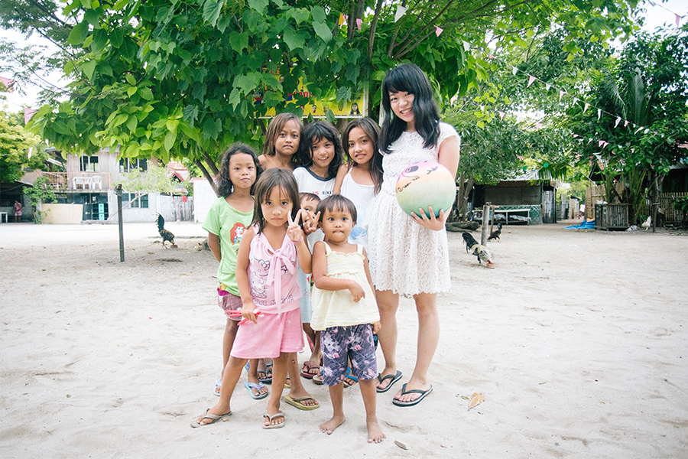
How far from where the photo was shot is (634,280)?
20.8 feet

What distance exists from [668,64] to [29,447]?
19282 millimetres

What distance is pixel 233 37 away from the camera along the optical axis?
14.5 feet

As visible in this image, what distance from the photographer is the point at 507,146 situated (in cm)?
1370

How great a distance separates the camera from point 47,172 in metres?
29.6

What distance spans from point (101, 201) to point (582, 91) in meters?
30.7

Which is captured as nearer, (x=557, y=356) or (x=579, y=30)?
(x=557, y=356)

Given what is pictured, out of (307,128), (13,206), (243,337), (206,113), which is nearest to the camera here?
(243,337)

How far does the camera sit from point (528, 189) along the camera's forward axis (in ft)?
79.4

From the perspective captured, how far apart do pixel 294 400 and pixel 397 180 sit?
1.41 meters

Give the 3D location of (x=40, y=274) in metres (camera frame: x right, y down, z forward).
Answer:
(-5.06, 0.75, 7.04)

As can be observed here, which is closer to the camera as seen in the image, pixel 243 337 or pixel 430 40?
pixel 243 337

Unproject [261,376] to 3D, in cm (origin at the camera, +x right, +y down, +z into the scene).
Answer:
(-55, 99, 284)

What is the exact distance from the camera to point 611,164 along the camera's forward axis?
15.0 m

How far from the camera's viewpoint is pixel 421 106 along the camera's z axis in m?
2.46

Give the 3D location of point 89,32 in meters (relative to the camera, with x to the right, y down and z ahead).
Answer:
(-3.36, -2.60, 5.57)

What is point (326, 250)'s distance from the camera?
2230 millimetres

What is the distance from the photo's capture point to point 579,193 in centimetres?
6419

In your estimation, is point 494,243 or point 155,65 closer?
point 155,65

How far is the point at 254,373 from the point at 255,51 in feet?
11.7

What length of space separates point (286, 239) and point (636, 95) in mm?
17196

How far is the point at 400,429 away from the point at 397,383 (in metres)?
0.61

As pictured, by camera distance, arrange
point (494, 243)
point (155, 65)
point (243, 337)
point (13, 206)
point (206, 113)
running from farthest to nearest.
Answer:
point (13, 206) → point (494, 243) → point (206, 113) → point (155, 65) → point (243, 337)
